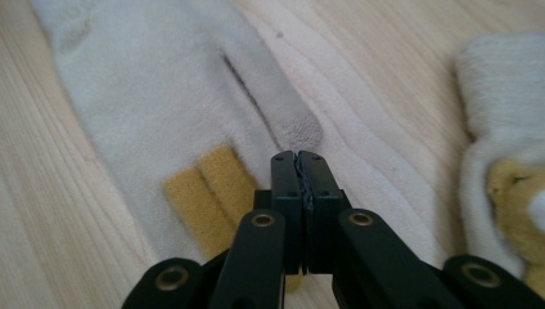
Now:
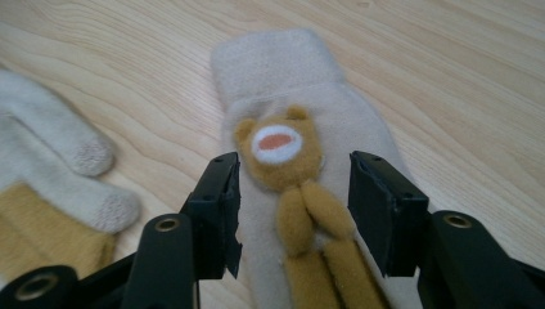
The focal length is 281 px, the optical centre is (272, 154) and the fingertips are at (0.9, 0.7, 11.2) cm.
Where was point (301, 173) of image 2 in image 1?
out of view
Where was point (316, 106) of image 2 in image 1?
out of view
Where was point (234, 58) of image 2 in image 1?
[508, 65]
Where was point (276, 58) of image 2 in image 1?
out of view
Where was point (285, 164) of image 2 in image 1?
out of view
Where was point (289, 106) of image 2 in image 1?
out of view
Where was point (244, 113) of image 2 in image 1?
[508, 148]
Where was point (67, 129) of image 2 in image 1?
[283, 92]
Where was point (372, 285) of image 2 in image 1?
out of view
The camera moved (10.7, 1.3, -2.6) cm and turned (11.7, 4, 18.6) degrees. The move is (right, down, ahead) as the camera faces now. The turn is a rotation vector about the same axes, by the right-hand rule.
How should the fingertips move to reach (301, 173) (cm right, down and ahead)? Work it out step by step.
Same point in image 1: out of view, so can't triangulate
Depth by eye ≈ 13.8 cm
Right of the camera = (x - centre x) × depth / focal length = (301 - 272) × 13.8 / 281 = 1.4 cm
Down from the camera = (y - centre y) × depth / focal length = (173 - 154) × 13.8 / 281 = 0.9 cm
Offset = (right, down, depth) - fingertips = (1.4, 0.9, 13.8) - (0.9, 0.7, 11.2) = (0.5, 0.2, 2.6) cm
Between the fingers? no
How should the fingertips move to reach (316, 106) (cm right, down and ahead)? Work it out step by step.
Same point in image 1: out of view, so can't triangulate
Depth by eye ≈ 16.1 cm
Right of the camera = (x - centre x) × depth / focal length = (316 - 272) × 16.1 / 281 = 2.5 cm
Down from the camera = (y - centre y) × depth / focal length = (106 - 154) × 16.1 / 281 = -2.8 cm
Offset = (right, down, depth) - fingertips = (2.5, -2.8, 16.1) - (0.9, 0.7, 11.2) = (1.6, -3.5, 4.9) cm
Between the fingers? no
